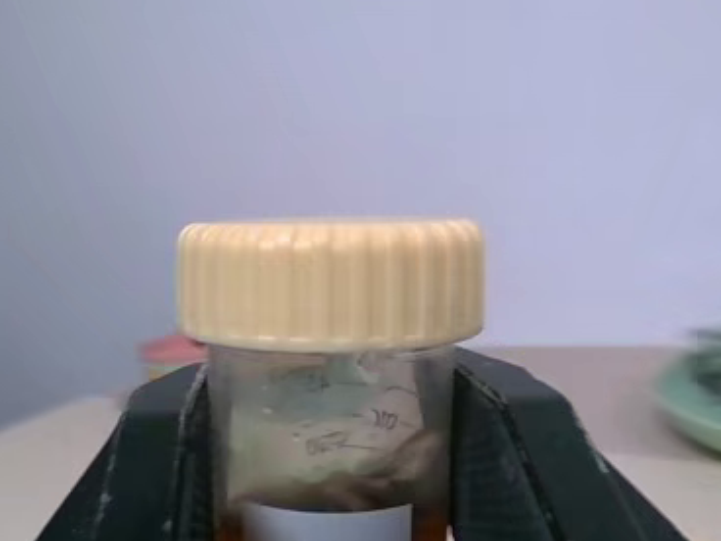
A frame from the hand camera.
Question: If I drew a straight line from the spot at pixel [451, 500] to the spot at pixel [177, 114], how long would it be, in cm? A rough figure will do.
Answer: Around 79 cm.

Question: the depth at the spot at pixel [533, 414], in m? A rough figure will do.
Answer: That's 0.08 m.

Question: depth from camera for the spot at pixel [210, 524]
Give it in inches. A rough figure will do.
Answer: I'd estimate 3 in.

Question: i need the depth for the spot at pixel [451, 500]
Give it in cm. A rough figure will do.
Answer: Roughly 9 cm from the viewpoint.

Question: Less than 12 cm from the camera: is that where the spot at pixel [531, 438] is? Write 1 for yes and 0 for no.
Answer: 1

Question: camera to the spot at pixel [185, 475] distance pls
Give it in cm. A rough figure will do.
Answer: It's about 7 cm away.

